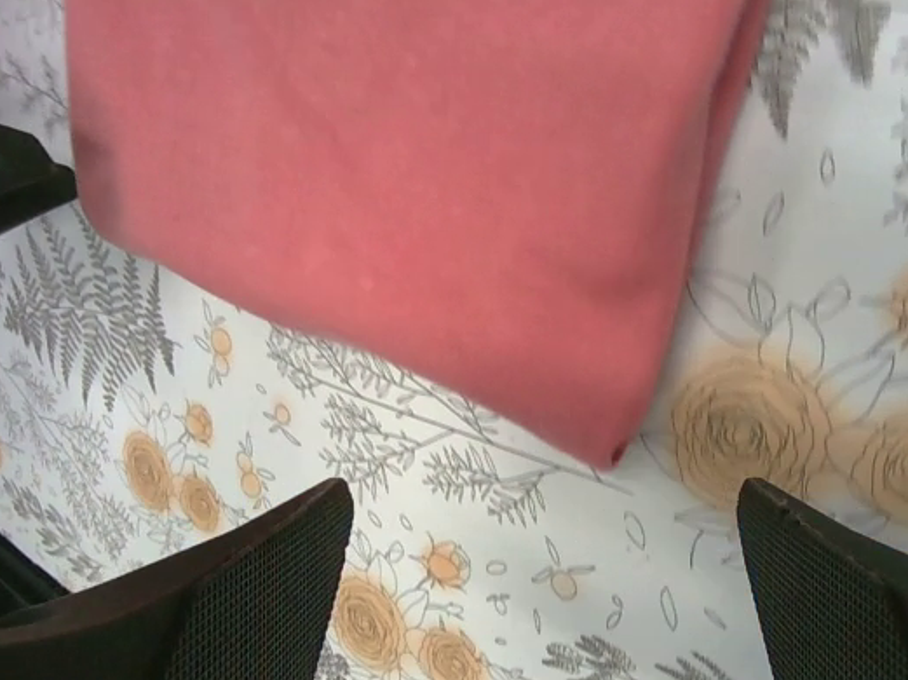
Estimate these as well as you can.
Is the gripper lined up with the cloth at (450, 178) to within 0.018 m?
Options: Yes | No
No
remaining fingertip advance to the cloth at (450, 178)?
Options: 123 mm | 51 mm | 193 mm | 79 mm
79 mm
